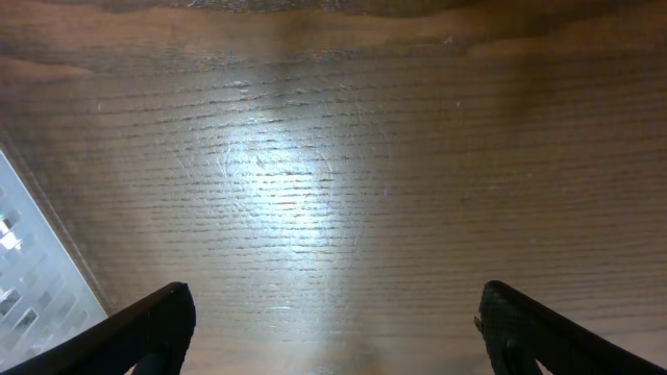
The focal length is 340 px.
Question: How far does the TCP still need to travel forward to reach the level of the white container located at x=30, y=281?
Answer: 0.046 m.

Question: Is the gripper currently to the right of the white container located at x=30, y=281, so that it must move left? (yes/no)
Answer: Yes.

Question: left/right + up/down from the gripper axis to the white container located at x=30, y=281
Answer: Left: 0.135 m, down: 0.031 m.

